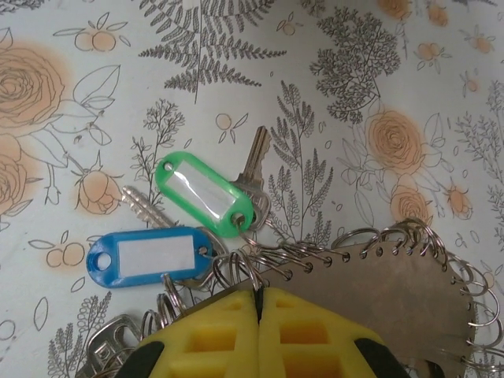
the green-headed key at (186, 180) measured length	4.8 cm.
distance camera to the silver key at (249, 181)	14.9 cm.
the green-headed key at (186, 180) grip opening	2.1 cm.
